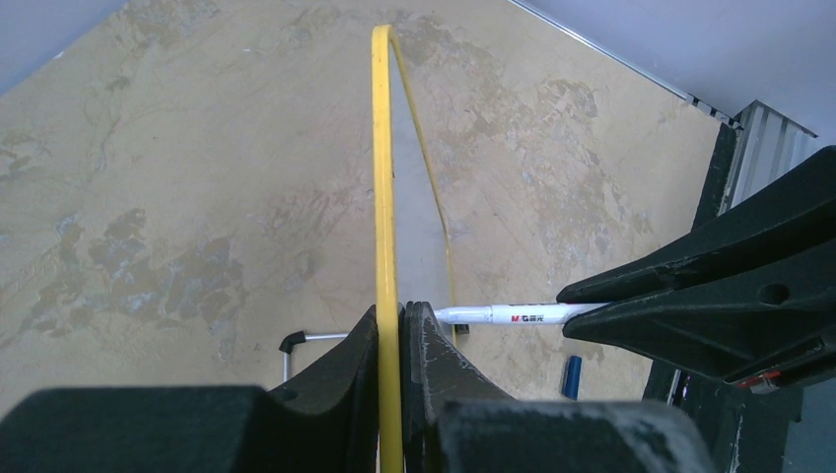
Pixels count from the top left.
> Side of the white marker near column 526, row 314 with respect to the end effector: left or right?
right
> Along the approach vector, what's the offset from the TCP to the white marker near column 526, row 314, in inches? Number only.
0.8
